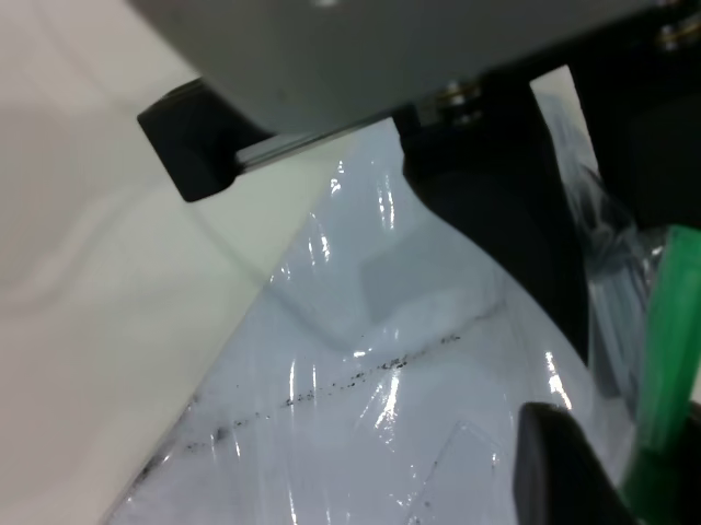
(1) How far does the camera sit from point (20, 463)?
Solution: 31.3 cm
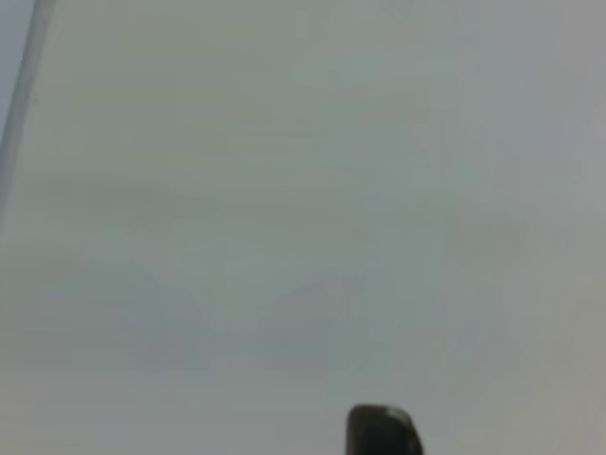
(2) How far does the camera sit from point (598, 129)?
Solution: 61.2 cm
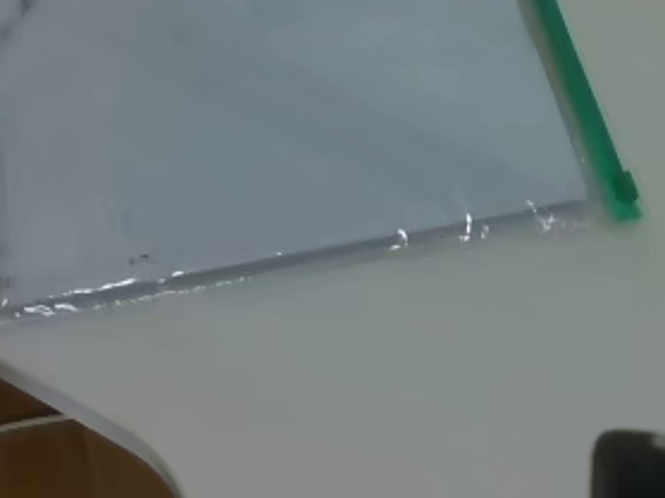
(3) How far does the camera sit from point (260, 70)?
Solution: 56.5 cm
